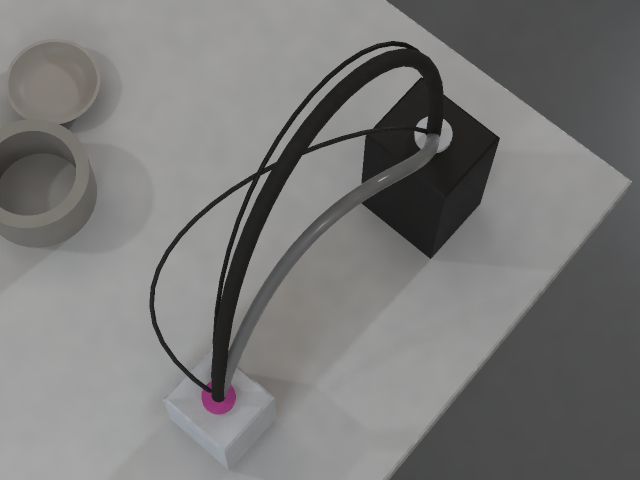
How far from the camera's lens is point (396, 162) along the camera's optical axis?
113.3 cm

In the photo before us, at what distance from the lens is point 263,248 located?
1255 mm

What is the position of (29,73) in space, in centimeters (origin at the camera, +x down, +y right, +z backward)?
(-14.7, -25.6, -130.4)

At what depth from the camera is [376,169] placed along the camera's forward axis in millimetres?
1177

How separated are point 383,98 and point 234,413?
332 millimetres

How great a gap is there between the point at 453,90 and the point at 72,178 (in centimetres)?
34.2

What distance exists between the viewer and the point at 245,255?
0.963 metres

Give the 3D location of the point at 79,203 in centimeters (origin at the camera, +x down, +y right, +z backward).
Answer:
(-3.0, -19.8, -122.1)

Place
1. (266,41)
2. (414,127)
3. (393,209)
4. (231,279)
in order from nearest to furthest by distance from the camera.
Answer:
(231,279), (414,127), (393,209), (266,41)

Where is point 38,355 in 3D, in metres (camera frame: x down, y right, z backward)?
(0.095, -0.232, -1.222)

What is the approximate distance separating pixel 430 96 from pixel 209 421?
30.3 centimetres

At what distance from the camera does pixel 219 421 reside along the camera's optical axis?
113.1cm

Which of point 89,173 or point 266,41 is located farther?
point 266,41

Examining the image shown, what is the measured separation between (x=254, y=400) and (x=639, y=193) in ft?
3.743

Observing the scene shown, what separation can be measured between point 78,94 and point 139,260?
0.164m

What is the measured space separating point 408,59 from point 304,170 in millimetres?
364

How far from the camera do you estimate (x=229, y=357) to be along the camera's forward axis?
1077 millimetres

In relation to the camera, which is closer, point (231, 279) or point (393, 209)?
point (231, 279)

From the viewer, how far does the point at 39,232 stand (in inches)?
48.06

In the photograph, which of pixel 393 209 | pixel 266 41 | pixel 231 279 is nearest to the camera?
pixel 231 279

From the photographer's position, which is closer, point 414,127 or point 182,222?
point 414,127

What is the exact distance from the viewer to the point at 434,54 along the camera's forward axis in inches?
51.91

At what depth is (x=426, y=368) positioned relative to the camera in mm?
1221
